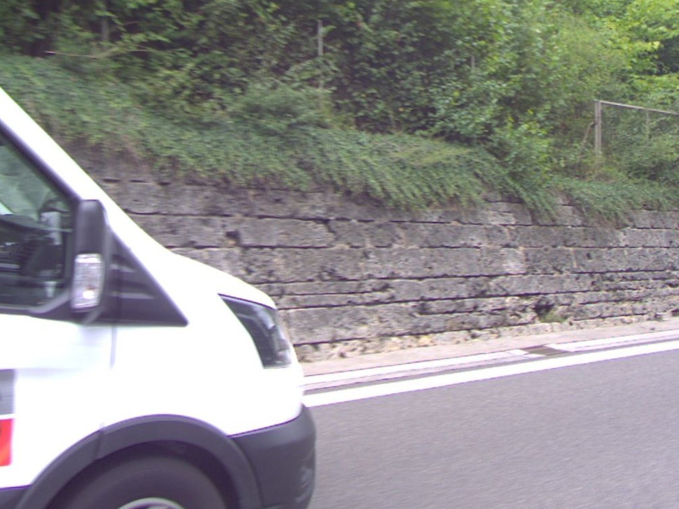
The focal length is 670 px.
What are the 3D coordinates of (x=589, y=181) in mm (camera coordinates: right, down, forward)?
(3879, -1134, 11278)

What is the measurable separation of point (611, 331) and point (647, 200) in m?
3.40

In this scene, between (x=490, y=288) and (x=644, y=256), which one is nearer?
(x=490, y=288)

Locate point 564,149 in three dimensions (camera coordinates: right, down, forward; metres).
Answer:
(3.51, -1.63, 11.28)

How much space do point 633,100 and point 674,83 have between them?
1249 mm

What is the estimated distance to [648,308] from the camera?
11494 mm

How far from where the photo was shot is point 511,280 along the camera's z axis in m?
9.52

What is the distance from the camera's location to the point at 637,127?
12.4 meters

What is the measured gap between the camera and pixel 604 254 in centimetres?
1111

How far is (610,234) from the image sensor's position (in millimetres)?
11338

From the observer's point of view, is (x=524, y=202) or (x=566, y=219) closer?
(x=524, y=202)

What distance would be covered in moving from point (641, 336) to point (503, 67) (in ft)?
14.0

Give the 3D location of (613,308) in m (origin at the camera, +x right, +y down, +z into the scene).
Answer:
(4.09, 0.76, 10.98)

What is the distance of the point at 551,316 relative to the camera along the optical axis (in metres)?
9.88

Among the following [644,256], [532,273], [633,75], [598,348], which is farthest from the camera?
[633,75]

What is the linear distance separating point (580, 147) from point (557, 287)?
2.76 m

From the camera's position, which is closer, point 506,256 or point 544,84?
point 506,256

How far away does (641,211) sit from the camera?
12142mm

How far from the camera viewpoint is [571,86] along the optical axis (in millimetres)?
12053

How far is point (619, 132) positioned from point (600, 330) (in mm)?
4311

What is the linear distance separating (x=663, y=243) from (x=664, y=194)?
0.97 meters

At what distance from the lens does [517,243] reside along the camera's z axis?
9.83 meters

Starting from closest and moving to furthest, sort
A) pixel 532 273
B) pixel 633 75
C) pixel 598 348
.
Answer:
pixel 598 348 → pixel 532 273 → pixel 633 75
